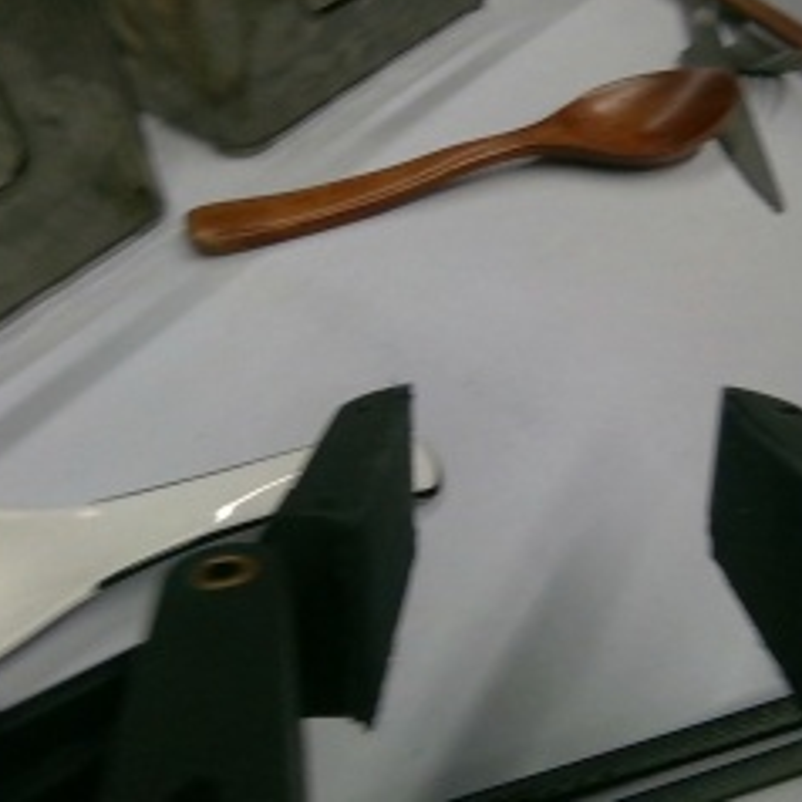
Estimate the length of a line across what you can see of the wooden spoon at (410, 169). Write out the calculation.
True size ≈ 17.1 cm
Opposite edges: (189, 214), (731, 104)
Size in pixels = √((731 − 189)² + (214 − 104)²) = 553 px
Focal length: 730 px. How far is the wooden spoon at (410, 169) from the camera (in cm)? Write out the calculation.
Distance = focal length × true size ÷ size in pixels = 730 × 17.1 ÷ 553 = 22.6 cm
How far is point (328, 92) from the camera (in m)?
0.244
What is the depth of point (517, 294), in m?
0.201
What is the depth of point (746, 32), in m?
0.300
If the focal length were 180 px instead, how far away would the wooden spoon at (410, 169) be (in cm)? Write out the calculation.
Distance = focal length × true size ÷ size in pixels = 180 × 17.1 ÷ 553 = 5.6 cm
